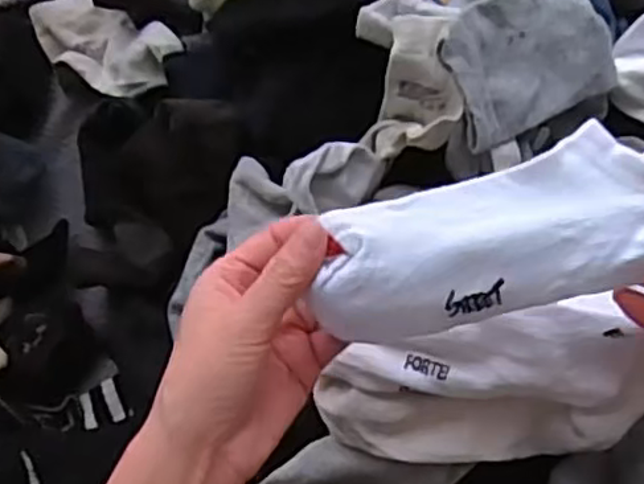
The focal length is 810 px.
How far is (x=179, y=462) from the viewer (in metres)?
0.345

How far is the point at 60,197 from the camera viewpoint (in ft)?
2.242

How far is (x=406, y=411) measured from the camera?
1.463ft

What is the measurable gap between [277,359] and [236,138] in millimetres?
229

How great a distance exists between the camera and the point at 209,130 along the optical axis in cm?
57.6

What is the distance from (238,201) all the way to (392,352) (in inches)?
6.10

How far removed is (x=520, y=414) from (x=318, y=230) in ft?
0.580

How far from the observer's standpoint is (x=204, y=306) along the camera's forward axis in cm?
37.3

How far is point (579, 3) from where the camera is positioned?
50.8 centimetres

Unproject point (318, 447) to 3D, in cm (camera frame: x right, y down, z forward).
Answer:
(-0.2, 12.1, 47.2)

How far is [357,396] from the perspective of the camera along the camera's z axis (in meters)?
0.453

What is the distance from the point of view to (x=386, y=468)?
1.511 feet

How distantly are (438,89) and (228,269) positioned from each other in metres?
0.202

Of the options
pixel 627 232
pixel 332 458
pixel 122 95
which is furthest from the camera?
pixel 122 95

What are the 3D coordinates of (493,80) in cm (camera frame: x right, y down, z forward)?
(10.8, -10.1, 51.0)

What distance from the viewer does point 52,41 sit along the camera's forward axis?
2.268ft

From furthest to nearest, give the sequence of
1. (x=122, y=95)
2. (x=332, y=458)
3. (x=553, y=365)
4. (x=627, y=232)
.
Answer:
1. (x=122, y=95)
2. (x=332, y=458)
3. (x=553, y=365)
4. (x=627, y=232)

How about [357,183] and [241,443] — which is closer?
[241,443]

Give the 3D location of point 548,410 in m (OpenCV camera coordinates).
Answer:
(0.126, 0.094, 0.443)

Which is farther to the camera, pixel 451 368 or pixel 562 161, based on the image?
pixel 451 368

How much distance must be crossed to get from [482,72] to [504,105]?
27 mm

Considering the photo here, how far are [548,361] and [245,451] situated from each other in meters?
0.163
